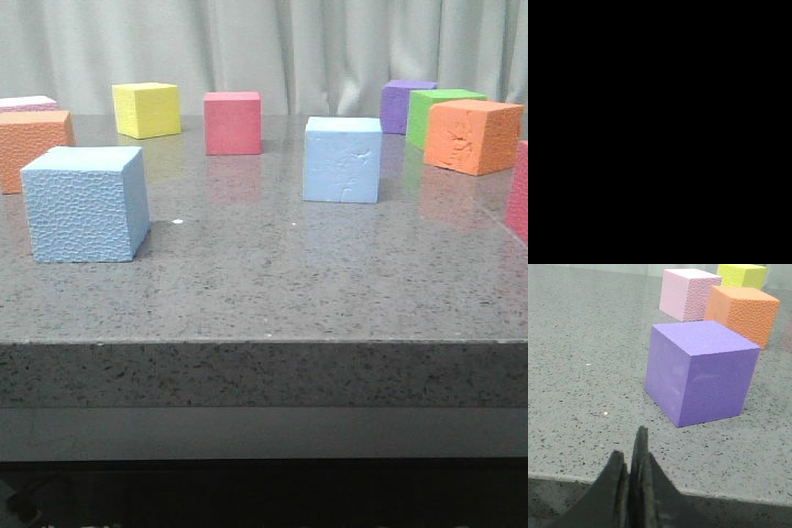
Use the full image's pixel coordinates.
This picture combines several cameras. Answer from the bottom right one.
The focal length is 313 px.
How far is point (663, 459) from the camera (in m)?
0.205
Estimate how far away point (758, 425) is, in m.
0.247
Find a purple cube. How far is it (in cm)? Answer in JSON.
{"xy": [698, 369], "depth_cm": 21.3}
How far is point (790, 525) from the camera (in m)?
0.188
